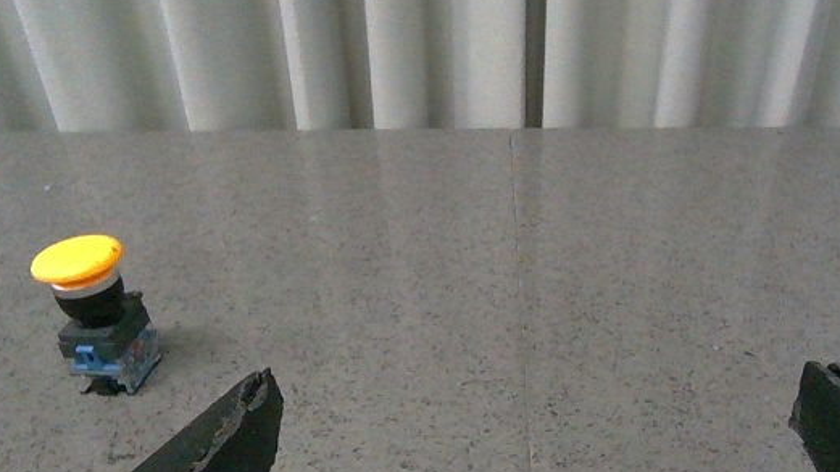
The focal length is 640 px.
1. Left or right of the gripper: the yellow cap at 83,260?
Left.
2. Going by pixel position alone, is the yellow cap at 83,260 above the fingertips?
Yes.
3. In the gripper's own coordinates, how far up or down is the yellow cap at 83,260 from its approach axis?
0.086m down.
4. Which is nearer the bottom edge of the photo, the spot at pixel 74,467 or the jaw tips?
The spot at pixel 74,467.
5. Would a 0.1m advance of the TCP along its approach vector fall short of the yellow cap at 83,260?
Yes.
